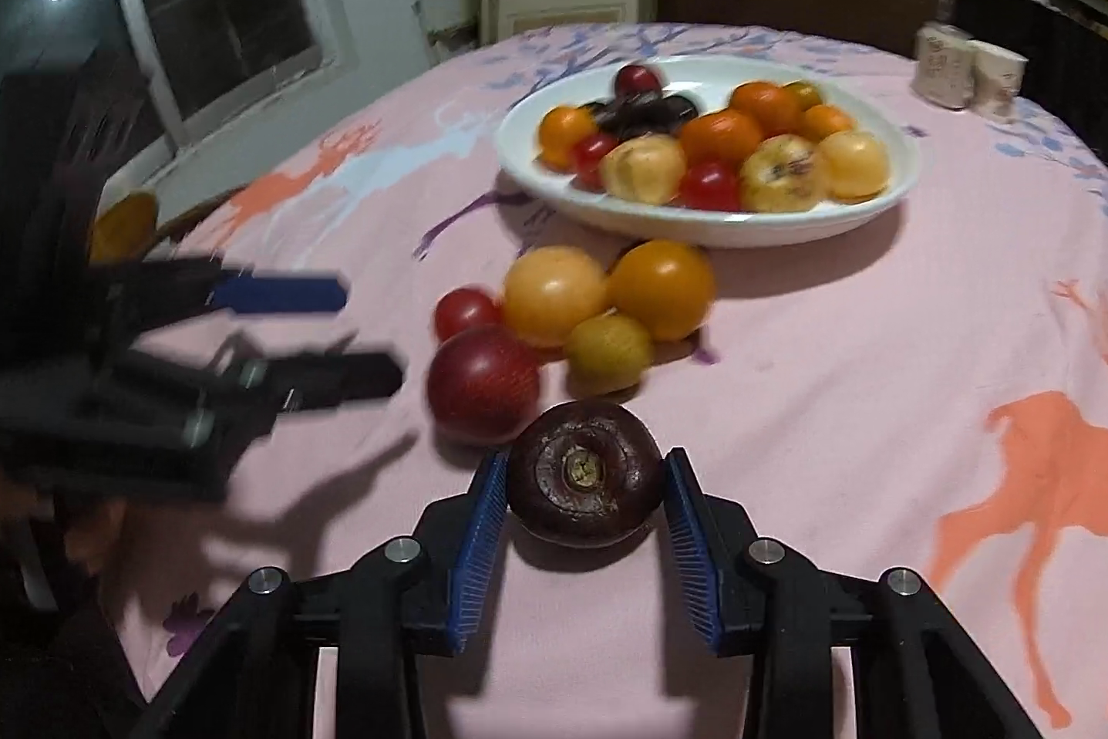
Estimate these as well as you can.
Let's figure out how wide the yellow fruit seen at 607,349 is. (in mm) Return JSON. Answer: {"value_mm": 29}
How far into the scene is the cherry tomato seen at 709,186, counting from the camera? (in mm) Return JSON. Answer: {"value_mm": 199}
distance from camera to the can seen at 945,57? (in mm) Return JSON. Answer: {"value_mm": 315}
